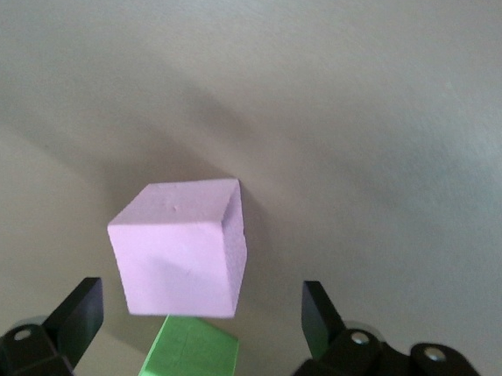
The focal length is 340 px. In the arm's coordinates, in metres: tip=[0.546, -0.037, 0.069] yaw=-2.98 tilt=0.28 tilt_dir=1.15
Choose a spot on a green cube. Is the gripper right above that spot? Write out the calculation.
Green cube: pixel (191, 350)
Where the gripper would land: (209, 277)
Error right in the picture ≈ -0.023 m
Error up in the picture ≈ -0.087 m
Picture right, in the arm's axes = (cos(yaw), sin(yaw)) = (cos(-2.98), sin(-2.98)) = (-0.987, -0.161)
Picture up, in the arm's axes = (-sin(yaw), cos(yaw)) = (0.161, -0.987)
Move = error right × picture right + error up × picture up = -0.023 × (-0.987, -0.161) + (-0.087) × (0.161, -0.987) = (0.009, 0.090) m
New position = tip + move = (0.546, -0.037) + (0.009, 0.090) = (0.555, 0.053) m
Length of the move = √(0.009² + 0.090²) = 0.090 m
Lined up (within 0.02 m)? 0.090 ≥ 0.02, so no
